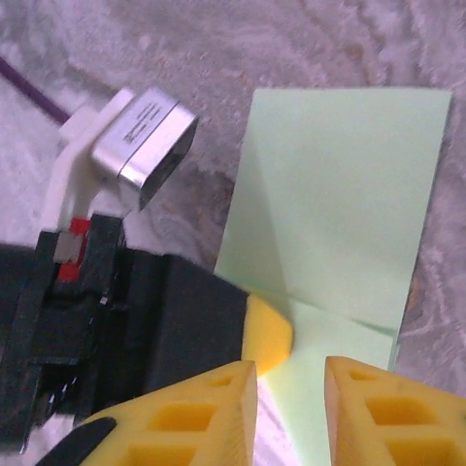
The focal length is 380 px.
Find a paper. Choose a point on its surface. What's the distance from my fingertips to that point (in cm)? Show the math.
Where the fingertips would meet: pixel (291, 376), depth ≈ 9.3 cm
Paper: pixel (345, 194), depth ≈ 17.0 cm
Ahead = object depth - fingertip depth = 17.0 - 9.3 = 7.7 cm
Right of the fingertips ≈ 2.5 cm
Down from the fingertips ≈ -5.3 cm
Straight-line distance = sqrt(ahead^2 + right^2 + down^2) = sqrt(7.7^2 + 2.5^2 + (-5.3)^2) = 9.7 cm
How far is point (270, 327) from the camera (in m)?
0.158
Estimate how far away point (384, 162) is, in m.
0.162
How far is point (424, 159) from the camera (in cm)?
15.4
